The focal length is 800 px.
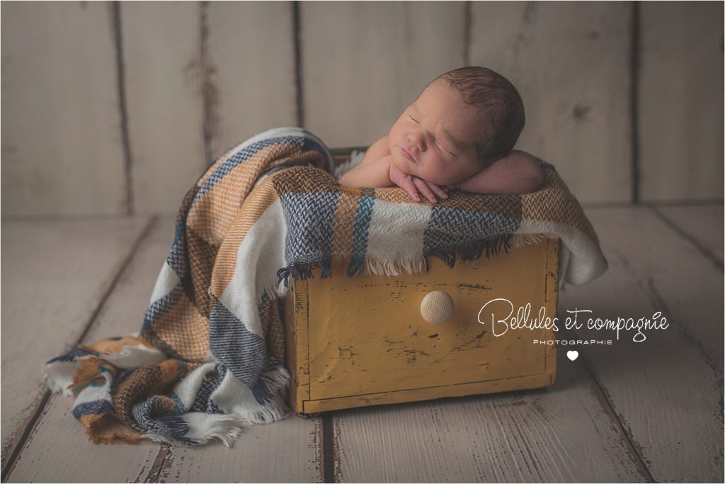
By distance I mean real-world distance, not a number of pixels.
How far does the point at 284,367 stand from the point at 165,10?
1.18m

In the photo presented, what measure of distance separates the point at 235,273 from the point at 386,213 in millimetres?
232

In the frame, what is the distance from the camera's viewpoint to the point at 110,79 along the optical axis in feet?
6.77

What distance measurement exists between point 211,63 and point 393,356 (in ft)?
3.90

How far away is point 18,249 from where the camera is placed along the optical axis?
1909mm

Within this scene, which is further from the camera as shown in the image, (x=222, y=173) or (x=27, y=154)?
(x=27, y=154)

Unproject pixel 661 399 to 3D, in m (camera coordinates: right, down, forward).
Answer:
(0.44, 0.23, 1.19)

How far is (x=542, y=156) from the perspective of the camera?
2162 mm

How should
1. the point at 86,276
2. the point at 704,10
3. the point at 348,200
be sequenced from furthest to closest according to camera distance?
the point at 704,10, the point at 86,276, the point at 348,200

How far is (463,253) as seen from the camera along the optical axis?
1099mm

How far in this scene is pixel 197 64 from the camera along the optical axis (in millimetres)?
2061

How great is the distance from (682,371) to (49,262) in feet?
4.38

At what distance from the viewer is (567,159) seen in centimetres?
216

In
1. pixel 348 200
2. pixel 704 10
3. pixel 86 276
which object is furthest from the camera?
pixel 704 10

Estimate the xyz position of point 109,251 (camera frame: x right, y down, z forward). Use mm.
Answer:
(-595, 22, 1889)

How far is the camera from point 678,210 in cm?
215

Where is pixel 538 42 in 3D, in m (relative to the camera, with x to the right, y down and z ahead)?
(0.45, -0.51, 2.07)

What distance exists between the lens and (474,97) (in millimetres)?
1047

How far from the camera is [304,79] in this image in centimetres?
208

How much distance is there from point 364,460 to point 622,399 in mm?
415

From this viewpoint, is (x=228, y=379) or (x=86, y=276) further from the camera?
(x=86, y=276)

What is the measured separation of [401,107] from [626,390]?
1.09 meters

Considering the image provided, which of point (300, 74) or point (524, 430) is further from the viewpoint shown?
point (300, 74)
